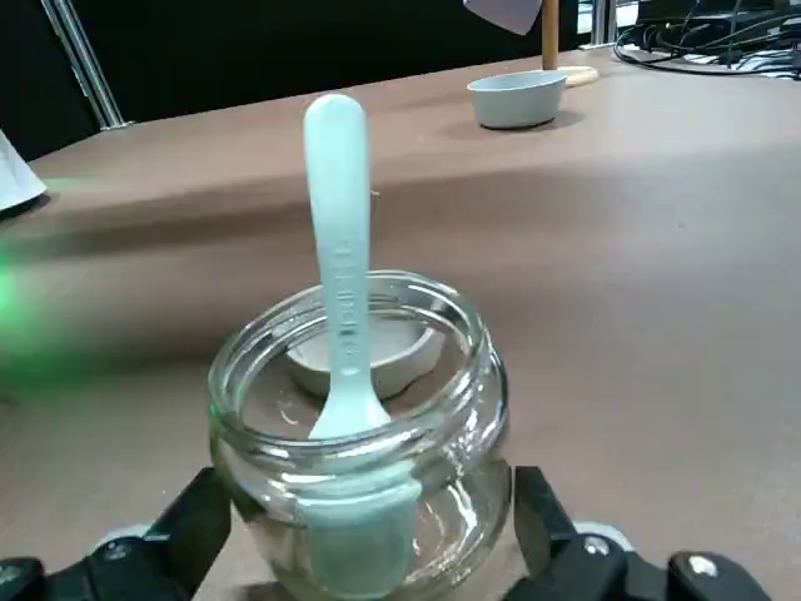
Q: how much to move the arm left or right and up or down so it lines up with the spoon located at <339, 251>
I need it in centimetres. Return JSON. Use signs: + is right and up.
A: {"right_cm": -0.8, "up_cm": 7.1}
